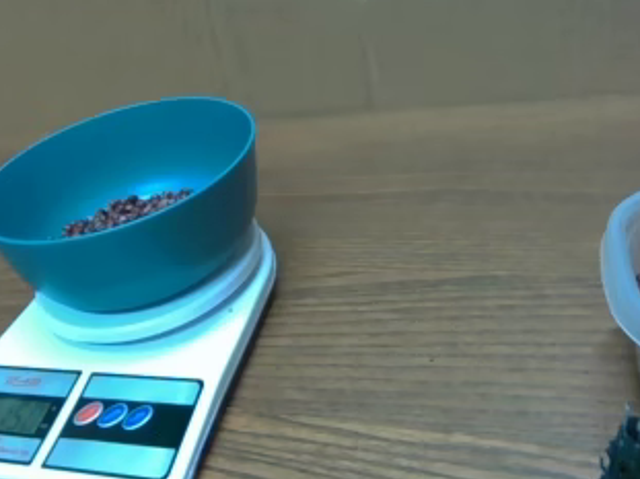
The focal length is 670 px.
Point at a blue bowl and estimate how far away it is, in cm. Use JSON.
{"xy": [171, 144], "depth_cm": 46.4}
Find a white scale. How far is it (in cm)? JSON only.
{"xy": [93, 393], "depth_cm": 34.6}
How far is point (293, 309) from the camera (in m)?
0.407
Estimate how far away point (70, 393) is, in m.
0.350
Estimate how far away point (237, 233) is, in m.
0.376
